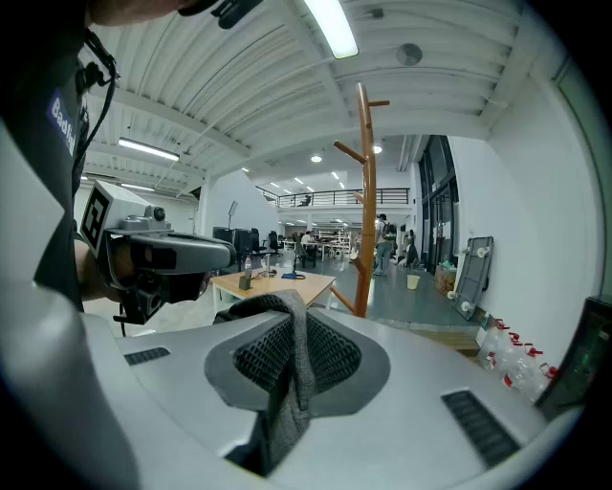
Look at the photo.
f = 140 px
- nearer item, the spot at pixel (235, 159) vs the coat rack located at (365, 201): the coat rack located at (365, 201)
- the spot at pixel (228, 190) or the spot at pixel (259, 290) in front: the spot at pixel (259, 290)
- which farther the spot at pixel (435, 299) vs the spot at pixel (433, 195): the spot at pixel (433, 195)
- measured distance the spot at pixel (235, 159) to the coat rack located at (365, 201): 3.3 meters
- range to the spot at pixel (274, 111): 1.6 meters
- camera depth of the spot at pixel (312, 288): 1.3 meters
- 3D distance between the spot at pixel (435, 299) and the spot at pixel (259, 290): 2.7 meters
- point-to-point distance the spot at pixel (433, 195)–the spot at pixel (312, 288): 4.1 meters
